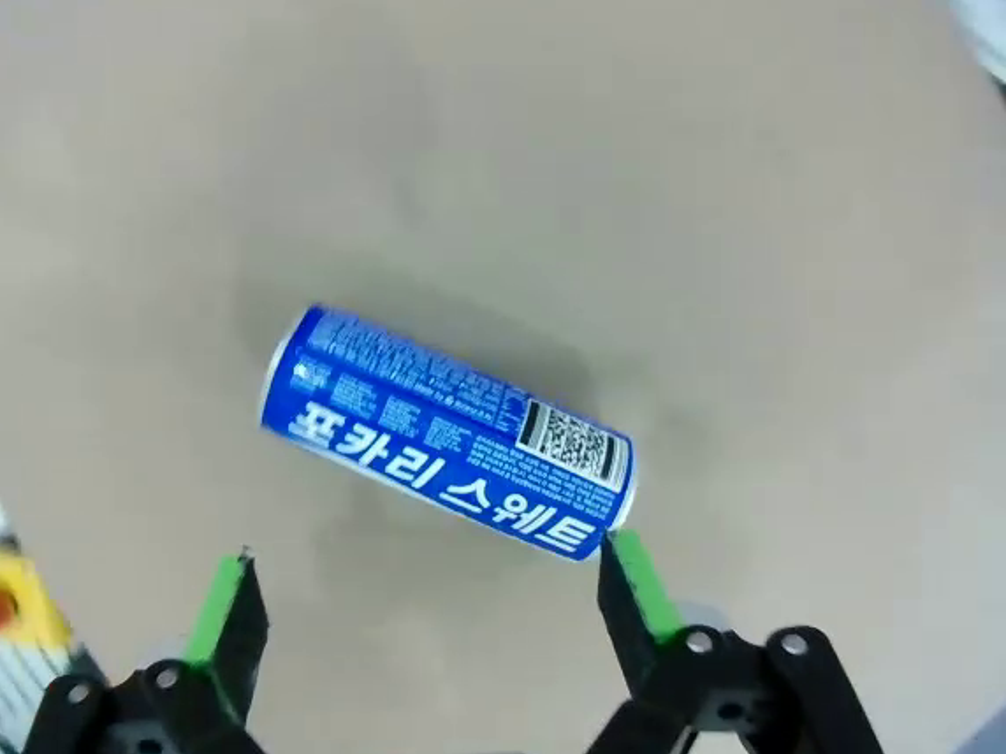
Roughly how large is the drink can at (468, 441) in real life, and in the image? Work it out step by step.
Actual size ≈ 12.9 cm
Endpoints: (273, 357), (628, 511)
Apparent size = √((628 - 273)² + (511 - 357)²) = 387 px
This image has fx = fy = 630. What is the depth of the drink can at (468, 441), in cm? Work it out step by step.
Distance = focal length · actual size / apparent size = 630 · 12.9 / 387 = 21.0 cm
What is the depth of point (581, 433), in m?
0.212
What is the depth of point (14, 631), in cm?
34.5
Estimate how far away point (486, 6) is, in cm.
24.4
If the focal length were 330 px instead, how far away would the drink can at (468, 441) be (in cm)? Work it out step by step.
Distance = focal length · actual size / apparent size = 330 · 12.9 / 387 = 11.0 cm
